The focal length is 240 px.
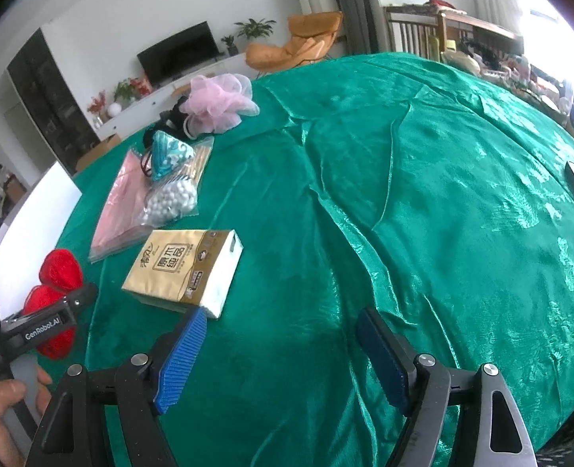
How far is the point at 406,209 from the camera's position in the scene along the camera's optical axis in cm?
15.6

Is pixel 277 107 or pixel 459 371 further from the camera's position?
pixel 277 107

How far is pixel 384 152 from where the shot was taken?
0.663ft

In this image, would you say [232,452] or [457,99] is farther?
[457,99]

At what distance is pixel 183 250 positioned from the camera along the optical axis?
0.148m

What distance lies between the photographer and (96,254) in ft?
0.669

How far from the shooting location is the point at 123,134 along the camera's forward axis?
7.707ft

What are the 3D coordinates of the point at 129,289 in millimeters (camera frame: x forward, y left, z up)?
(137, 106, -36)

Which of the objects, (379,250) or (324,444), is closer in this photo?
(324,444)

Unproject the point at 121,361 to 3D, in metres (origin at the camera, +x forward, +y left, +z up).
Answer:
(0.129, 0.120, -0.091)

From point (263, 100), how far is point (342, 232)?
31.4 cm

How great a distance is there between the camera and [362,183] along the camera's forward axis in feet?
0.595

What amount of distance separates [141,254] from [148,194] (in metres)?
0.087

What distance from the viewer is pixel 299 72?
17.95 inches

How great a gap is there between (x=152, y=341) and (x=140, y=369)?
0.295 feet

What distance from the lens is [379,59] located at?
440mm

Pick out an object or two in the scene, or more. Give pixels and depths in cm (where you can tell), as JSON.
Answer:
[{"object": "red yarn", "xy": [59, 267]}, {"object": "beige tissue pack", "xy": [186, 269], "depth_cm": 13.7}]

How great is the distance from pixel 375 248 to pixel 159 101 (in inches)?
117.94
